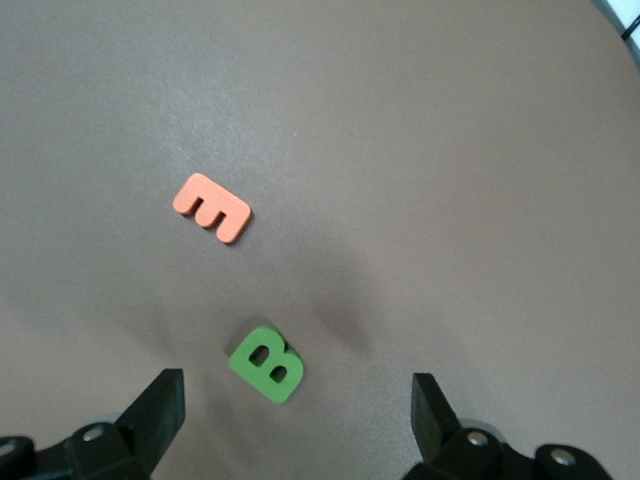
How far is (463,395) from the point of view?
0.617 ft

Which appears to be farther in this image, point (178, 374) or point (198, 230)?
point (198, 230)

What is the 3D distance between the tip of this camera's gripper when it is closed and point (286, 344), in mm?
24

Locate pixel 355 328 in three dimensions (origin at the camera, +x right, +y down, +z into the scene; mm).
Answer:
(15, 40, 185)

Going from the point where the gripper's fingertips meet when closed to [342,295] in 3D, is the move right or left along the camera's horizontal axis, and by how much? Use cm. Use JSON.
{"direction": "right", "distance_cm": 2.0}

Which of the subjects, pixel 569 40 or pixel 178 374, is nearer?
pixel 178 374

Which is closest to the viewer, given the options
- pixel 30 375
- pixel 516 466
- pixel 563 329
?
pixel 516 466

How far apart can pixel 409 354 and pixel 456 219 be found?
0.07m

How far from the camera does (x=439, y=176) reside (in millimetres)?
190

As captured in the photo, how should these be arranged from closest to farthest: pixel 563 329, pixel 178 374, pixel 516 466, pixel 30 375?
pixel 516 466 → pixel 178 374 → pixel 30 375 → pixel 563 329

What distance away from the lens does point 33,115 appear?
17.6 cm

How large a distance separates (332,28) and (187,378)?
18.1 cm

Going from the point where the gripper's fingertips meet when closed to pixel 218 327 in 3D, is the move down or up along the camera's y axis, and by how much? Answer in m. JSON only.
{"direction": "up", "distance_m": 0.024}

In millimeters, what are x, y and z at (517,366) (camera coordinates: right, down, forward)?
(96, 61, 191)

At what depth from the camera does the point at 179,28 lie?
0.598 ft

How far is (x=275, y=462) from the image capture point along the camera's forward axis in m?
0.18

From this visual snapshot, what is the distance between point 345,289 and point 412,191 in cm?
5.8

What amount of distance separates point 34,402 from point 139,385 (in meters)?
0.05

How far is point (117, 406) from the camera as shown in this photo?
0.17 metres

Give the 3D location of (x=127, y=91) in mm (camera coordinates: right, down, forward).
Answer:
(-91, -71, 179)

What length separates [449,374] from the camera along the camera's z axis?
0.19 m

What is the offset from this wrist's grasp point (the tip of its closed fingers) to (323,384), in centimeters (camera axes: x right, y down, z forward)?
(1.0, 0.4, 1.9)

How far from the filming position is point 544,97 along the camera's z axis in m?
0.20

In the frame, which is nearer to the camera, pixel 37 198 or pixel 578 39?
pixel 37 198

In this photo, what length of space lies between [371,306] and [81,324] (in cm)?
13.4

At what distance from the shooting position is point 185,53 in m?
0.18

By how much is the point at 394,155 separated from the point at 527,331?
4.32 inches
